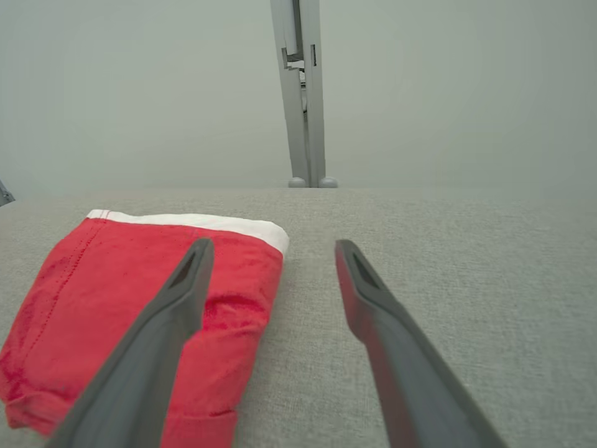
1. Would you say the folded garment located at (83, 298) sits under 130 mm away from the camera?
No.
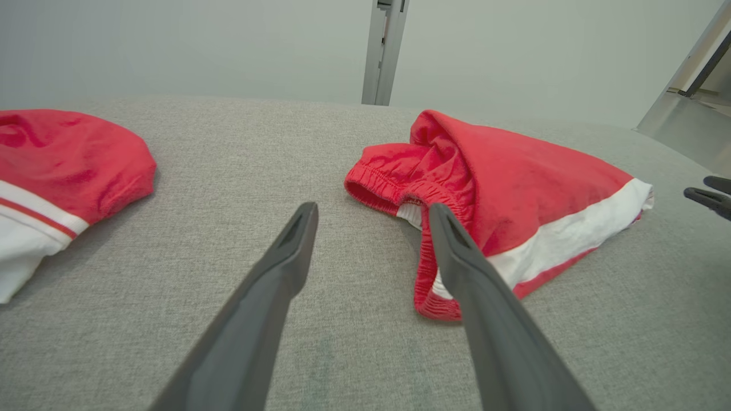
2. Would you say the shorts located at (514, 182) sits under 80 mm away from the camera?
No.
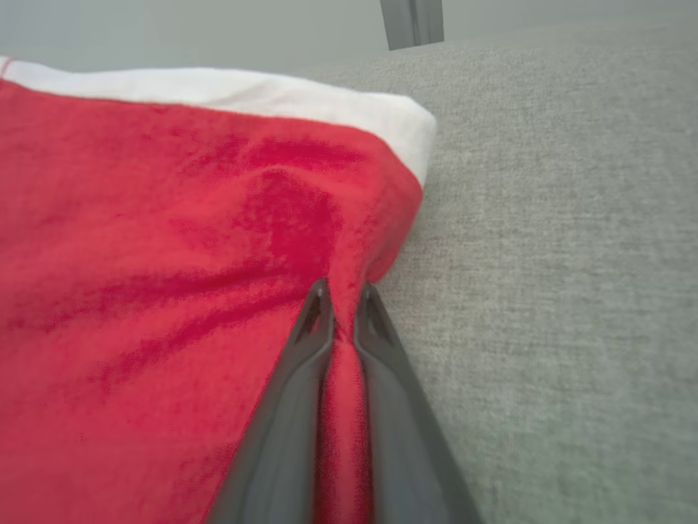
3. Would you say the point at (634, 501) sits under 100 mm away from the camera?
Yes.
